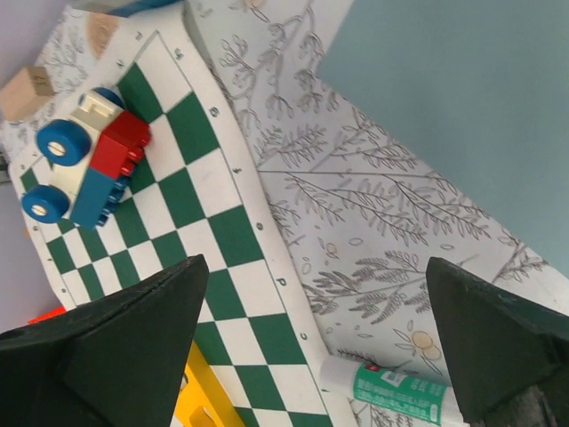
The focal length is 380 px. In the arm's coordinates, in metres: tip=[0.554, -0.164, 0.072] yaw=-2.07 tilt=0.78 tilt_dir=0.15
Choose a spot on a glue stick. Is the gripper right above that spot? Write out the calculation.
Glue stick: pixel (391, 390)
Going straight down, the gripper lands at: (371, 228)
Error right in the picture: about 0.020 m
Error up in the picture: about -0.083 m
Picture right, in the arm's axes = (cos(yaw), sin(yaw)) = (cos(-2.07), sin(-2.07)) = (-0.479, -0.878)
Picture up, in the arm's axes = (-sin(yaw), cos(yaw)) = (0.878, -0.479)
Move = error right * picture right + error up * picture up = 0.020 * (-0.479, -0.878) + (-0.083) * (0.878, -0.479) = (-0.082, 0.022) m
Goal = tip + move = (0.554, -0.164) + (-0.082, 0.022) = (0.472, -0.142) m
Length of the move = sqrt((-0.082)^2 + 0.022^2) = 0.085 m
Lined up (within 0.02 m)? 0.085 >= 0.02, so no
